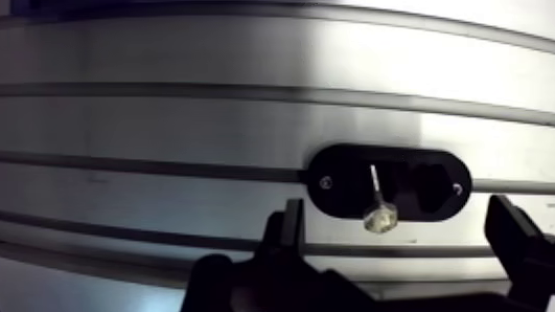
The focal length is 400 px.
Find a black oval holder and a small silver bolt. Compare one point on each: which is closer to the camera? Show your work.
Black oval holder: at (341, 185), depth ≈ 23.7 cm
Small silver bolt: at (377, 203), depth ≈ 20.4 cm
Comparison: 20.4 < 23.7
Closer to the camera: small silver bolt
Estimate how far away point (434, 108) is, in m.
0.244
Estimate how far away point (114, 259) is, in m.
0.257
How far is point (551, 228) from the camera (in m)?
0.268
